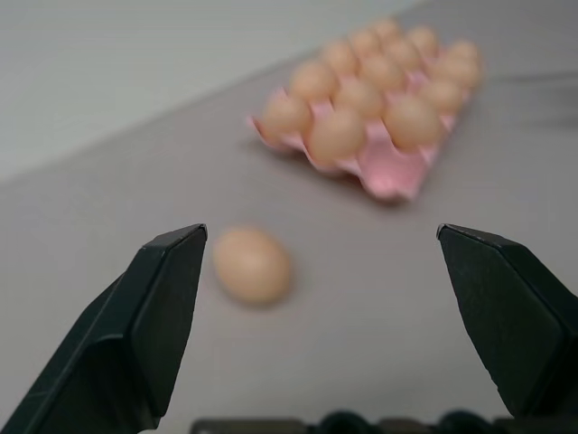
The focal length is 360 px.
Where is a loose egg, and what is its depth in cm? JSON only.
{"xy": [252, 264], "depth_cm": 18.7}
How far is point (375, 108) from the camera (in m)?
0.277
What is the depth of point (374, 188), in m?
0.255
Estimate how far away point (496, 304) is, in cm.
7.7
